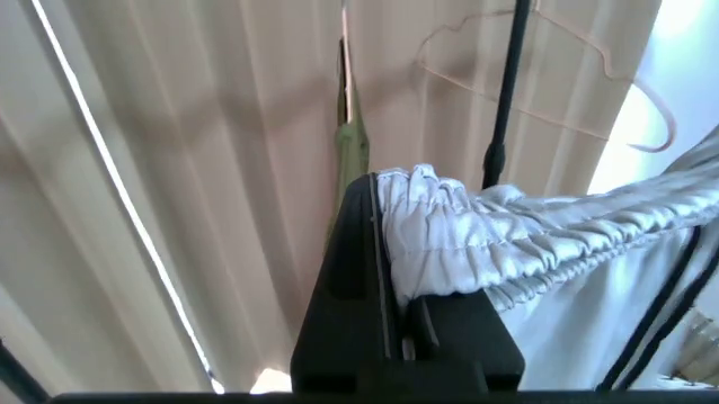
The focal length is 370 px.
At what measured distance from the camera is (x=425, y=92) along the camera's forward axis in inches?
31.27

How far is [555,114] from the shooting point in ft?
3.244

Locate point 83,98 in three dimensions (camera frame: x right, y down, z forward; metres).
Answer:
(-0.395, -0.149, 0.515)

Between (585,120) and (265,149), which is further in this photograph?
(585,120)

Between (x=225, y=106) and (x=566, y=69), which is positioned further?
(x=566, y=69)

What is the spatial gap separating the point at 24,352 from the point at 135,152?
18.49 inches

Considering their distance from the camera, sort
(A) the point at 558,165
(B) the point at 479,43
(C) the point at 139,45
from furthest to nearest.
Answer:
(A) the point at 558,165, (B) the point at 479,43, (C) the point at 139,45

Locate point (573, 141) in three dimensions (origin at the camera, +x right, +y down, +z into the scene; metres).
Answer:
(0.629, -0.179, 1.069)

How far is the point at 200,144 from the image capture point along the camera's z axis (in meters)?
0.659

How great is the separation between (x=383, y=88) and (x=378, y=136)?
0.106m

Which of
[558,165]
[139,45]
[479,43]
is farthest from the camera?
[558,165]

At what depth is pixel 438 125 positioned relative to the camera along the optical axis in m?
0.853

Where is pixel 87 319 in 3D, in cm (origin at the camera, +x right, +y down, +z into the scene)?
(-56.1, 24.2, 73.9)

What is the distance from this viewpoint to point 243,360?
101.3 cm

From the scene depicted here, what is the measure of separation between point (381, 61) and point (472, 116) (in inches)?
11.21

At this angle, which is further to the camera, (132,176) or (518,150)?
(518,150)

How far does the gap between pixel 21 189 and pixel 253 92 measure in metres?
0.403

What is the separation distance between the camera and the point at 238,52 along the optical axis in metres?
0.606

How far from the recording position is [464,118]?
874 millimetres

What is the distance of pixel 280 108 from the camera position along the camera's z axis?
694 millimetres

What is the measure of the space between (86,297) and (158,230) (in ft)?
0.775

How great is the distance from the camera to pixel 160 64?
1.875ft

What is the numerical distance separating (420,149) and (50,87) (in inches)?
27.07
